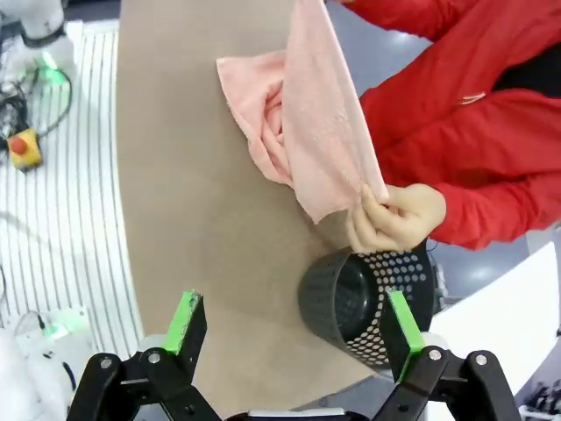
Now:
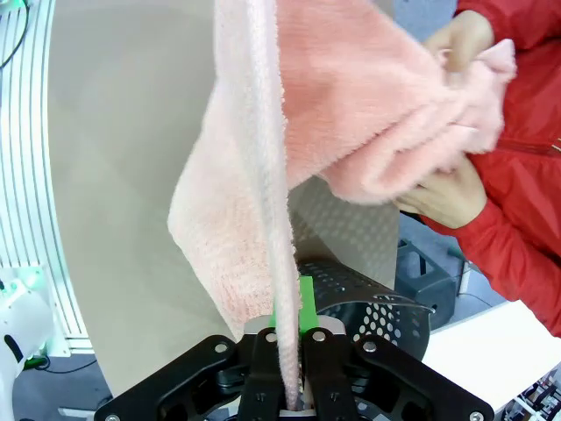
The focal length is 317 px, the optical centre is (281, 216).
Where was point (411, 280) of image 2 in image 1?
hidden
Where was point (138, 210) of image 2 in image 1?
[199, 228]
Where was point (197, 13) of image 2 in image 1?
[226, 92]
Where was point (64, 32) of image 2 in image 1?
[128, 97]
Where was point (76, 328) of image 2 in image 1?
hidden
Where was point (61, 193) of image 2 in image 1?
[131, 217]
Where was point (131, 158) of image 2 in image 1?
[191, 189]
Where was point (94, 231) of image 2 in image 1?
[160, 248]
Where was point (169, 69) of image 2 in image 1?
[213, 128]
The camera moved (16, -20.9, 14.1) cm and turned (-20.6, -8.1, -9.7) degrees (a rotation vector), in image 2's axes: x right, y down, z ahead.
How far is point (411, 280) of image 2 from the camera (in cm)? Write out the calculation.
In image 1: hidden, so can't triangulate
Depth ≈ 130.5 cm
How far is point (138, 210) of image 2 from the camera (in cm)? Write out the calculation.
In image 1: (199, 228)
Lens distortion: too large to triangulate
Depth ≈ 45.7 cm
